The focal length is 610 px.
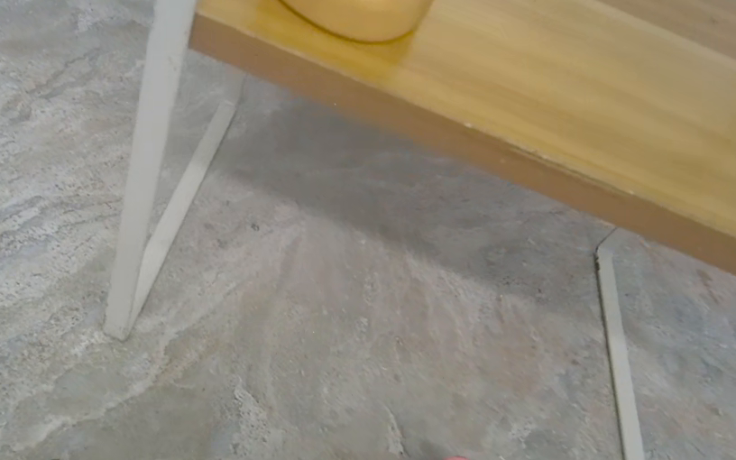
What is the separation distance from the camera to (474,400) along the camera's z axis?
1.121ft

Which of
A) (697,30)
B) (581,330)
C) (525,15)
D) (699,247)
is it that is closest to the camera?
(699,247)

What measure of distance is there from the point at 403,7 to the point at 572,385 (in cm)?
25.8

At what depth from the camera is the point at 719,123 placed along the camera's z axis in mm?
254

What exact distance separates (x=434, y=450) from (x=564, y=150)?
0.545 ft

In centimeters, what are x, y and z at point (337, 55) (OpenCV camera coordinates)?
(-1.1, -4.7, 18.8)

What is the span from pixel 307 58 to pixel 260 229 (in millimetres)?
186

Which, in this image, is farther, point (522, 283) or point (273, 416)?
point (522, 283)

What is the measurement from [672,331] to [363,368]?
0.776ft

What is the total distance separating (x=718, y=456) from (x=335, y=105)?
33.2 cm

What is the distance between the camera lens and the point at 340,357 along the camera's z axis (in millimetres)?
321

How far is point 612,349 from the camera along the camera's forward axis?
41.4 centimetres

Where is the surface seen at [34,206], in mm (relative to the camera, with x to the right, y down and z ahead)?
(-179, -13, 299)

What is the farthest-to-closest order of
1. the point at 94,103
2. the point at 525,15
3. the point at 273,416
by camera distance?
the point at 94,103, the point at 273,416, the point at 525,15

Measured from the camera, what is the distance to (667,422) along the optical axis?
0.393 meters

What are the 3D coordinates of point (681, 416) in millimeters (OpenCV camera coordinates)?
(180, 107, 402)

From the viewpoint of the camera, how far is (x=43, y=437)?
0.742ft

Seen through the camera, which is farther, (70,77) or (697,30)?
(70,77)

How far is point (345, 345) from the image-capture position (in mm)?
328

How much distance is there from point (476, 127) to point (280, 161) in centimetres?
22.8

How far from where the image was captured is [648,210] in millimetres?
204

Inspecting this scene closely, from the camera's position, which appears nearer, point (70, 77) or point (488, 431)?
point (488, 431)

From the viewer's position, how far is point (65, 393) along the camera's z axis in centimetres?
24.3
